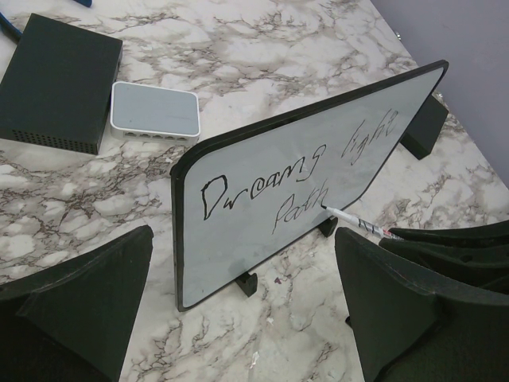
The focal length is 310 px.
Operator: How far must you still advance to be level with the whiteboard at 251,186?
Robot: 2.2 in.
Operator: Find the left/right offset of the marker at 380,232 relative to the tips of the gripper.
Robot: 5.3 in to the right.
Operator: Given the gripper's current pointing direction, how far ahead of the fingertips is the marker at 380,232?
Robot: 3.7 in.
